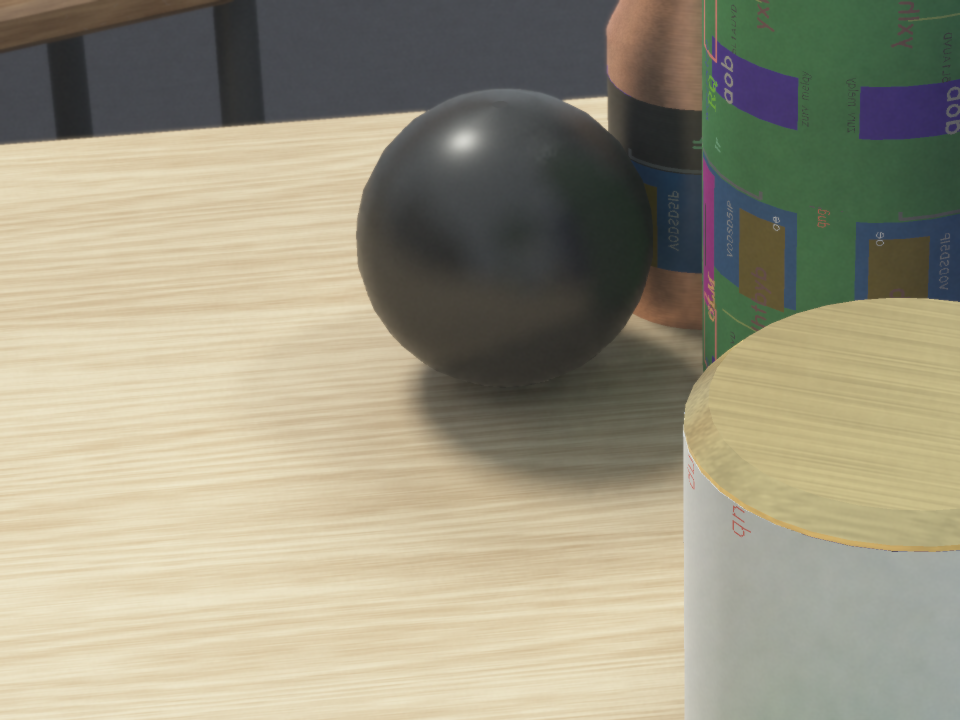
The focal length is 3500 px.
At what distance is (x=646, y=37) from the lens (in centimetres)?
77.8

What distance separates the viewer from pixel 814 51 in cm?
70.4

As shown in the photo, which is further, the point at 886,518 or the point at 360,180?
the point at 360,180

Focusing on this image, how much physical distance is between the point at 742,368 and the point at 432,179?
0.608ft

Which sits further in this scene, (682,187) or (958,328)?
(682,187)

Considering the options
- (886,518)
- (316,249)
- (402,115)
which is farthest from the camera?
(402,115)

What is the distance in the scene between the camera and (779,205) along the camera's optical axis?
2.385 feet

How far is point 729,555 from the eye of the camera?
0.561m

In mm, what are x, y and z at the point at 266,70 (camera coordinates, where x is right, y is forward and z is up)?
(-188, 3086, 255)

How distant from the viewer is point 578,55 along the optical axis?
121.66 inches

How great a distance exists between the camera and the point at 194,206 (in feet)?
2.847

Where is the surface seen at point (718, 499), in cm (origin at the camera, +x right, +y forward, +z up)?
(3.8, 55.9, -2.2)

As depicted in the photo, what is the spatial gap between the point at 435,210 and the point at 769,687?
0.692 ft

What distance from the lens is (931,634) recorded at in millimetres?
549

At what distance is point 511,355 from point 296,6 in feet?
8.087

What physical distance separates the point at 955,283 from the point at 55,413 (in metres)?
0.204

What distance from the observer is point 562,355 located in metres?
0.764
